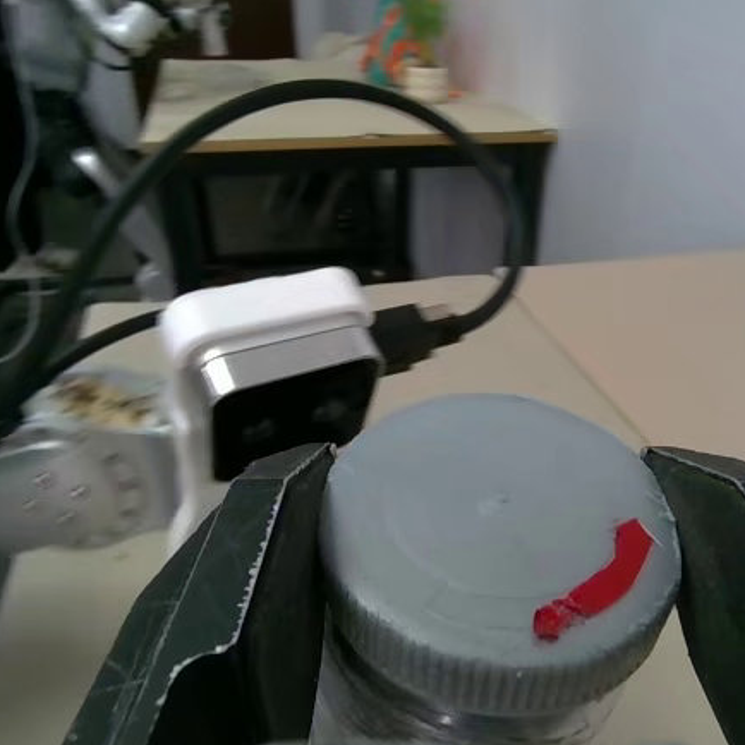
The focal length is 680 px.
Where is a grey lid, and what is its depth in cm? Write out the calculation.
Position in the image: (491, 546)
Edges: (323, 553), (678, 553)
Span in the image = 678 − 323 = 355 px
Real span ≈ 4.3 cm
Distance from the camera = focal length × real span ÷ span in the image = 680 × 4.3 ÷ 355 = 8.2 cm
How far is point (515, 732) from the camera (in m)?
0.077
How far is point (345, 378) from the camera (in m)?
0.152
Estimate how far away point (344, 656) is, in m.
0.083
